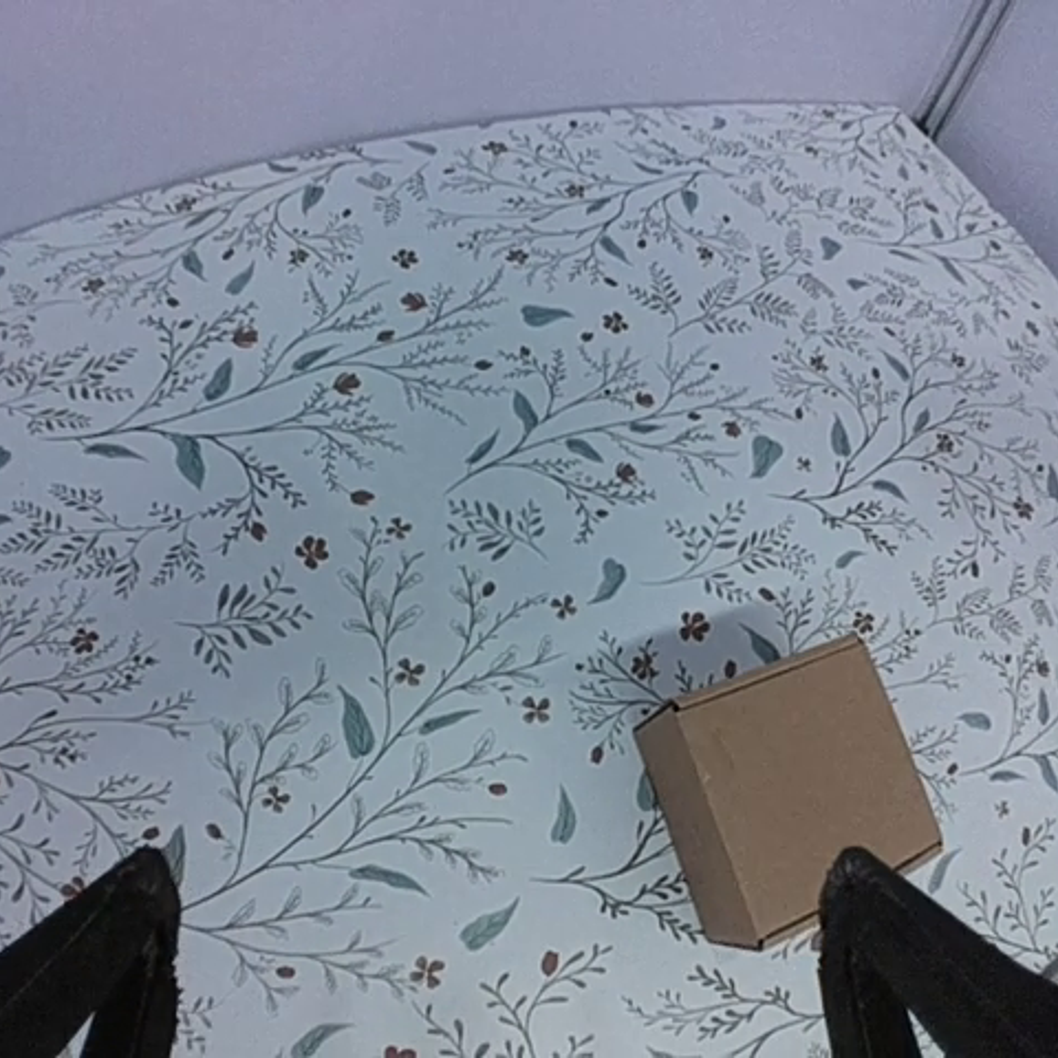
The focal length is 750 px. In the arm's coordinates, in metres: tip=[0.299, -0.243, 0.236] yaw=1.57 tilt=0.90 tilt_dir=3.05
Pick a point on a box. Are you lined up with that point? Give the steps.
Box: at (781, 765)
Spot straight below the gripper: (437, 877)
Gap right in the picture ≈ 0.138 m
Gap up in the picture ≈ 0.040 m
Picture right, in the arm's axes = (cos(yaw), sin(yaw)) = (cos(1.57), sin(1.57)) = (0.001, 1.000)
Picture up, in the arm's axes = (-sin(yaw), cos(yaw)) = (-1.000, 0.001)
Move = gap right × picture right + gap up × picture up = 0.138 × (0.001, 1.000) + 0.040 × (-1.000, 0.001) = (-0.040, 0.138) m
Target = tip + move = (0.299, -0.243) + (-0.040, 0.138) = (0.259, -0.105) m
Distance to move = √((-0.040)² + 0.138²) = 0.144 m
Lined up (within 0.02 m)? 0.144 ≥ 0.02, so no
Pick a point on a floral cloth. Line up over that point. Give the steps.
Floral cloth: at (276, 519)
Spot straight below the gripper: (437, 877)
Gap right in the picture ≈ -0.089 m
Gap up in the picture ≈ 0.174 m
Picture right, in the arm's axes = (cos(yaw), sin(yaw)) = (cos(1.57), sin(1.57)) = (0.001, 1.000)
Picture up, in the arm's axes = (-sin(yaw), cos(yaw)) = (-1.000, 0.001)
Move = gap right × picture right + gap up × picture up = -0.089 × (0.001, 1.000) + 0.174 × (-1.000, 0.001) = (-0.174, -0.089) m
Target = tip + move = (0.299, -0.243) + (-0.174, -0.089) = (0.125, -0.332) m
Distance to move = √((-0.174)² + (-0.089)²) = 0.195 m
Lined up already (within 0.02 m)? 0.195 ≥ 0.02, so no
